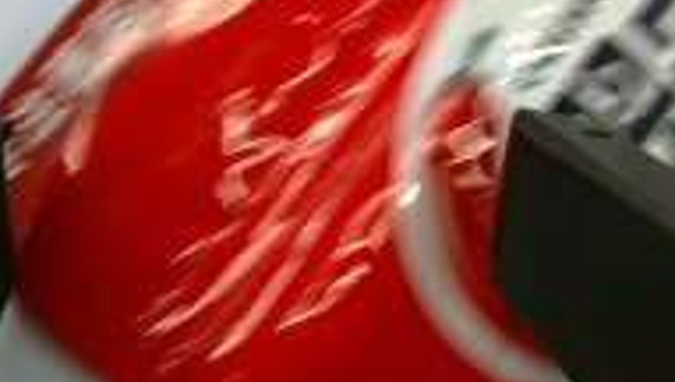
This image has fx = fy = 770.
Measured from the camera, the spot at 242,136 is 106 millimetres away.
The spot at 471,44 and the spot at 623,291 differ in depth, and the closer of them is the spot at 623,291.
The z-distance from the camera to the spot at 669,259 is 73 millimetres.
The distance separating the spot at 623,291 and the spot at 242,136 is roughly 52 millimetres.
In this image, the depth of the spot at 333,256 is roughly 103 millimetres.
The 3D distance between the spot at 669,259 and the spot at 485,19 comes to 51 millimetres.
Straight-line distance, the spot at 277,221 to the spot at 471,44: 37 millimetres.
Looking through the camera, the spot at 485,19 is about 113 millimetres away.
